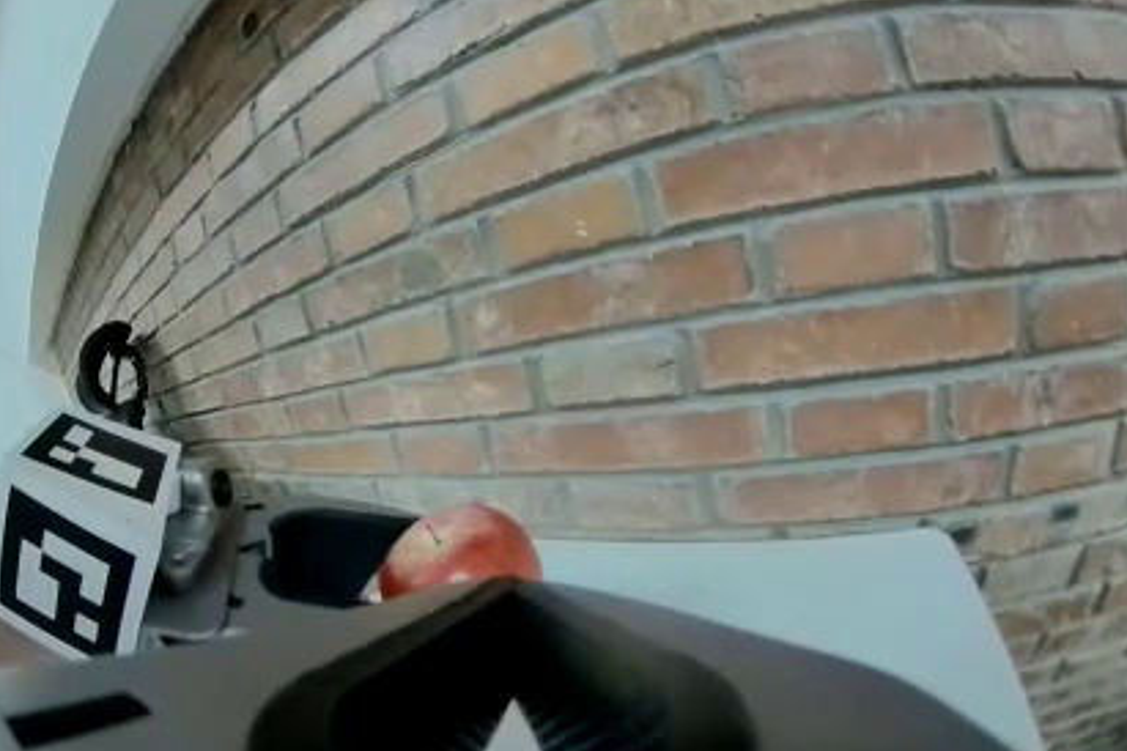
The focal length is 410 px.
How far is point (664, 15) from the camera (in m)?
0.21
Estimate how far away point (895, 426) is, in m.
0.23
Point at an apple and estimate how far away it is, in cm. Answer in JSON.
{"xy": [473, 541], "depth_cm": 18.1}
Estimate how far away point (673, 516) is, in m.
0.33
